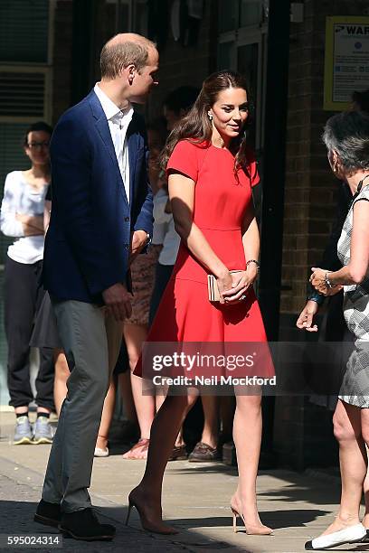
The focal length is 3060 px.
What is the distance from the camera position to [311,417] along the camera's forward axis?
18031mm

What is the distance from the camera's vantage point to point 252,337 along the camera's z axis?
13.4 m

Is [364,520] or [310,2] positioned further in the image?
[310,2]

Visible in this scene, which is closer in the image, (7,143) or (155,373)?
(155,373)

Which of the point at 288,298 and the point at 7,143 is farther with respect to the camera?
the point at 7,143

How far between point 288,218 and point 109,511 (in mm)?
4353

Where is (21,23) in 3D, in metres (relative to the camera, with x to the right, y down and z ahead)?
(-1.28, -1.99, 24.03)

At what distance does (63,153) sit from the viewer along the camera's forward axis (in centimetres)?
1264

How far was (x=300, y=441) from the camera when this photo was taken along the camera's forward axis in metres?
18.0

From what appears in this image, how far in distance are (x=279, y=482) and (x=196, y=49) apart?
16.9ft

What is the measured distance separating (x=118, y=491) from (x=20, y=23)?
8494 millimetres

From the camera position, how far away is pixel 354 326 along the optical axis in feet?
41.7

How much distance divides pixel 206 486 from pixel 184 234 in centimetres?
365

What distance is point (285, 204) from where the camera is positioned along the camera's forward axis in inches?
731

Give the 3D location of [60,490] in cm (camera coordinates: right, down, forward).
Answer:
(-53, 90, 1295)

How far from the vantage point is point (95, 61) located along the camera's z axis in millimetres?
24172

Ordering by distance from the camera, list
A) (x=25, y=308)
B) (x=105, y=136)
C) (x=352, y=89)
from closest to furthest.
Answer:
(x=105, y=136), (x=352, y=89), (x=25, y=308)

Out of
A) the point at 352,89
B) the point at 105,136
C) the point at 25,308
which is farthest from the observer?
the point at 25,308

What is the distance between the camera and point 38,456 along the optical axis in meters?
18.9

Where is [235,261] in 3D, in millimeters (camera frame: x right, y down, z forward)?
(227, -66, 13609)

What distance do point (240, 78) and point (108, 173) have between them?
4.35 ft

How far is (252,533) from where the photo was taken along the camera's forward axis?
1330cm

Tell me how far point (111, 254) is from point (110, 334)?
0.53m
